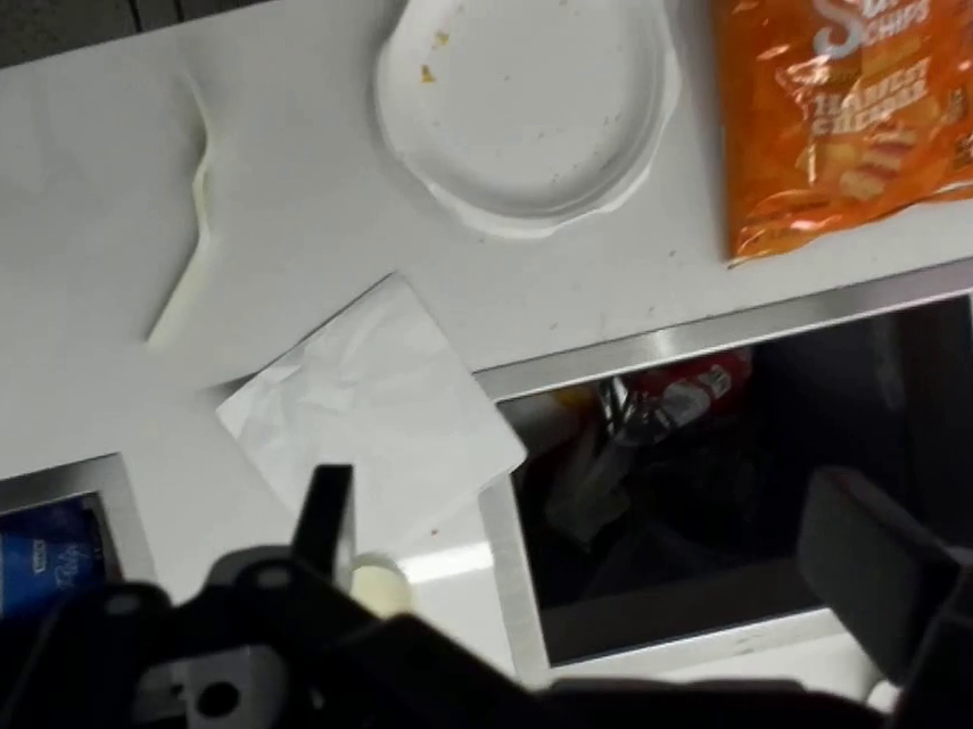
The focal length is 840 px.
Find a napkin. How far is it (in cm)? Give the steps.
Location: (379, 398)
Opposite edges: (304, 340), (450, 537)
Apparent size = √((450 − 304)² + (537 − 340)²) = 245 px
Actual size ≈ 13.1 cm
Distance = focal length × actual size ÷ apparent size = 840 × 13.1 ÷ 245 = 44.9 cm
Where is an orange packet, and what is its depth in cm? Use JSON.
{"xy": [857, 126], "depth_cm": 37.5}
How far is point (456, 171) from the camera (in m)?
0.420
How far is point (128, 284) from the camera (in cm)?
43.1
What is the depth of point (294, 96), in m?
0.417
